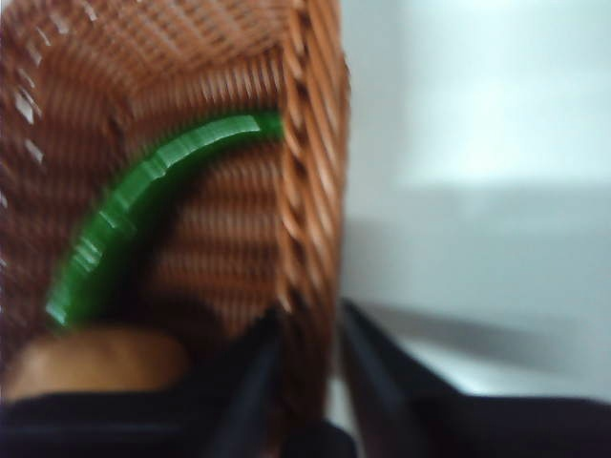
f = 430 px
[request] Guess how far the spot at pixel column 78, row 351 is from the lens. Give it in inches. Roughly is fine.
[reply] ~6in
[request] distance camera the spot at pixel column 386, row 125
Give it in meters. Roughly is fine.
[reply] ~0.17m
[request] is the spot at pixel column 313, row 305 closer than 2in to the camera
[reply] no
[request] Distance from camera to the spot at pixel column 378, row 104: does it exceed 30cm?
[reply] no
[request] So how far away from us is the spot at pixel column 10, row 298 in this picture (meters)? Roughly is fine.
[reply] ~0.19m
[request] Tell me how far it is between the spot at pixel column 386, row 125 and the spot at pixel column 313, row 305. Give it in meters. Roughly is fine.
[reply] ~0.09m
